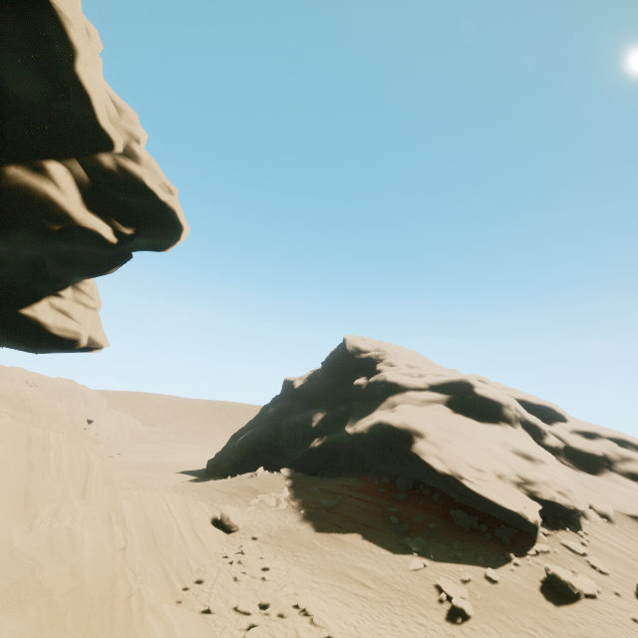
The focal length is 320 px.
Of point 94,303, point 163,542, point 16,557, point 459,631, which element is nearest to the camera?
point 16,557

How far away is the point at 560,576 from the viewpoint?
1480 centimetres

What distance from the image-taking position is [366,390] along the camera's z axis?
37969 mm

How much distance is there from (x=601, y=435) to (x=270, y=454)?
34569 millimetres

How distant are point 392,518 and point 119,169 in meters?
23.0

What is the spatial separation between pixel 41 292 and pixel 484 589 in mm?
21109

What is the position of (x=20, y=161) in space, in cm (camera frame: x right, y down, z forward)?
(-601, -316, 642)

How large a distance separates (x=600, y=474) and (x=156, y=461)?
57.6 metres

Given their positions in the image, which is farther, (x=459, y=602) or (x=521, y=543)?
(x=521, y=543)

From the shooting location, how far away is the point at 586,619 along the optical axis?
13367 mm

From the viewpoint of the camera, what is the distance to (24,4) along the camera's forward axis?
16.7 ft

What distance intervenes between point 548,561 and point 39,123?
26.4 m

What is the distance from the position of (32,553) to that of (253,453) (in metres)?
31.8

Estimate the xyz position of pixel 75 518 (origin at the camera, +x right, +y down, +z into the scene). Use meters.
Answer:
(-8.51, 6.98, 11.13)

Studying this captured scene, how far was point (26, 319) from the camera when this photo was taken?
8.71 m

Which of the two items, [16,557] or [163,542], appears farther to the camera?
[163,542]

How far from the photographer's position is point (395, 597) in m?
14.3

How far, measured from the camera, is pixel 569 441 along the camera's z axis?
30.0 meters

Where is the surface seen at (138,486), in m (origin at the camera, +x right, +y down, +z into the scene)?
(-17.60, 16.34, 31.03)

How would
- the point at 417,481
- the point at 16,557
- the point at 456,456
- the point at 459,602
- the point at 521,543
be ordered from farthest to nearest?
the point at 417,481 > the point at 456,456 > the point at 521,543 > the point at 459,602 > the point at 16,557

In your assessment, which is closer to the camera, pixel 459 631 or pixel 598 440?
pixel 459 631

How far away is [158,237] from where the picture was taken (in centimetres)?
1020

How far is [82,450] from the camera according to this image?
1609cm
